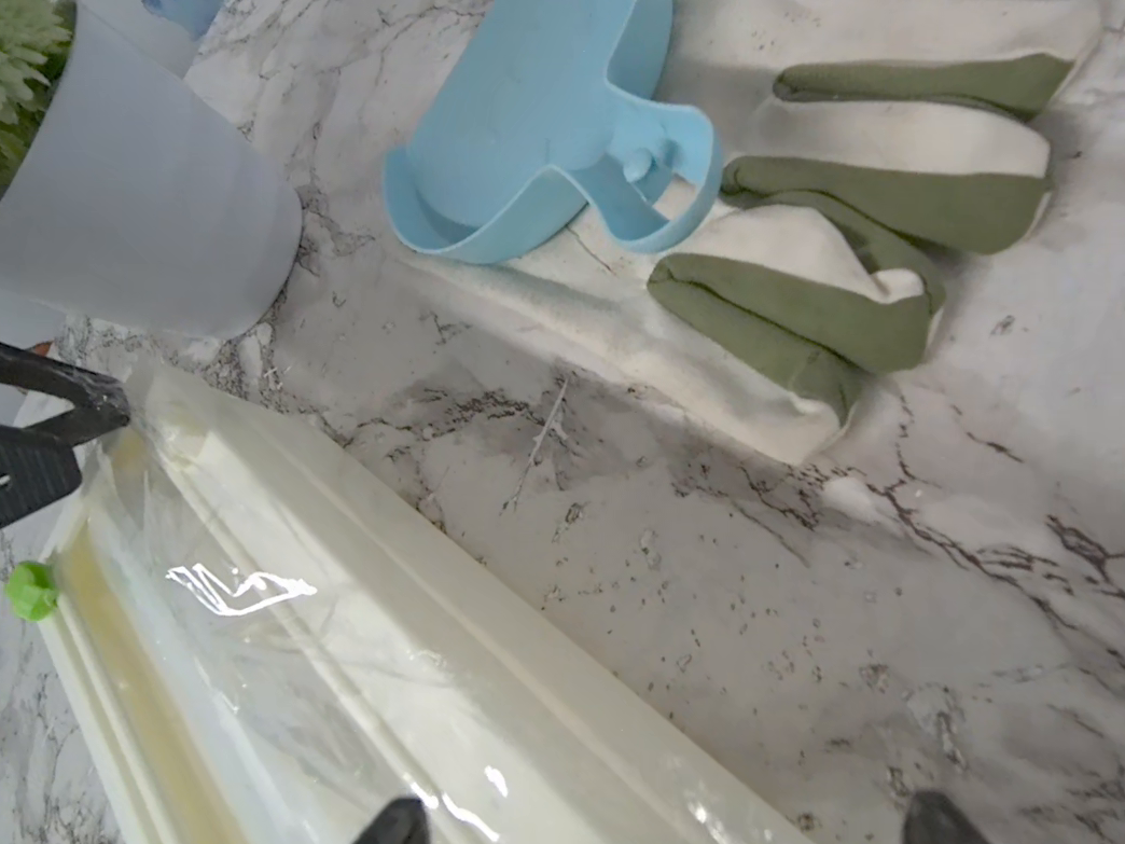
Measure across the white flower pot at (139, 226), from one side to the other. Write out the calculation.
Physical span ≈ 10.8 cm
Opposite edges: (70, 311), (207, 105)
Span in pixels = √((207 − 70)² + (311 − 105)²) = 247 px
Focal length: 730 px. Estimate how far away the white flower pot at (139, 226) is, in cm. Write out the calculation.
Depth = focal length × physical span ÷ span in pixels = 730 × 10.8 ÷ 247 = 31.9 cm
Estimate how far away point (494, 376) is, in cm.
27.5
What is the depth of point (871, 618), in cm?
17.7
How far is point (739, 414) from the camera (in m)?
0.197
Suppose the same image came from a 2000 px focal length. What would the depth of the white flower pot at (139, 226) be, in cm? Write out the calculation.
Depth = focal length × physical span ÷ span in pixels = 2000 × 10.8 ÷ 247 = 87.4 cm
